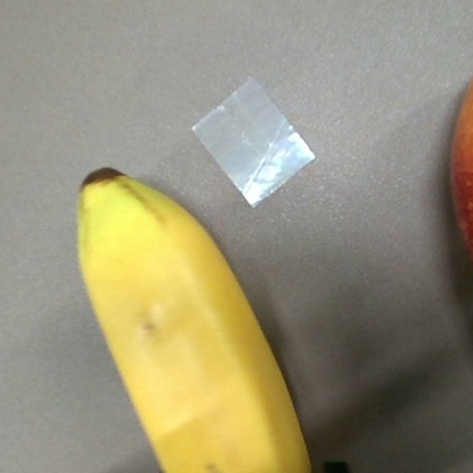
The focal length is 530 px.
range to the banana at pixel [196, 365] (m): 0.12
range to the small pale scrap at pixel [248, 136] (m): 0.15
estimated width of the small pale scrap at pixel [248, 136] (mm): 23
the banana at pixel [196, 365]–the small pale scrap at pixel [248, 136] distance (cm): 7
